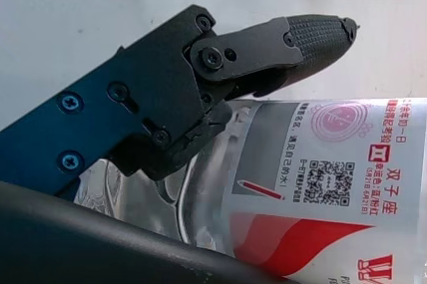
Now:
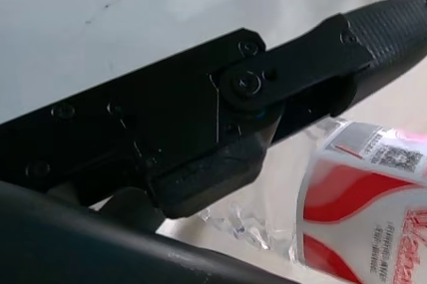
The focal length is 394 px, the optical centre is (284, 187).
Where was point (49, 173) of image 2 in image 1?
on the gripper
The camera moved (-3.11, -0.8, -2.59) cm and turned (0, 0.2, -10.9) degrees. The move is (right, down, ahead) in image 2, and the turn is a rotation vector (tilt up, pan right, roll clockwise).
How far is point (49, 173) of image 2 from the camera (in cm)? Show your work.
In image 1: it moves with the camera, so can't triangulate
Estimated depth: about 6.7 cm
